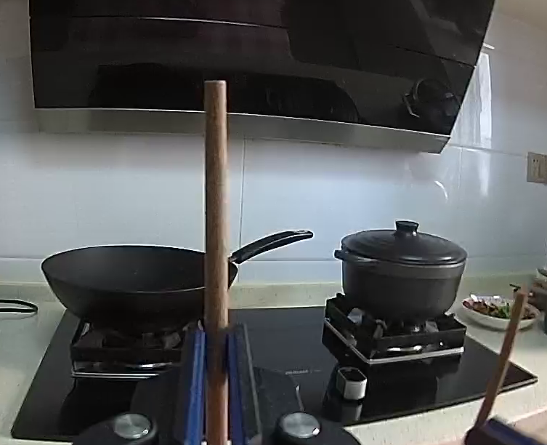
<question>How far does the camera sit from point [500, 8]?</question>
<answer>1.121m.</answer>
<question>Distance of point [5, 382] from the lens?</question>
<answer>0.539m.</answer>
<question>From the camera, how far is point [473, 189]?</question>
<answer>1.190m.</answer>
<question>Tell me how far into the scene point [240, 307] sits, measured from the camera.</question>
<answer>0.970m.</answer>
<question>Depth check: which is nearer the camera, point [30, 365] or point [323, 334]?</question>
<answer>Point [30, 365].</answer>
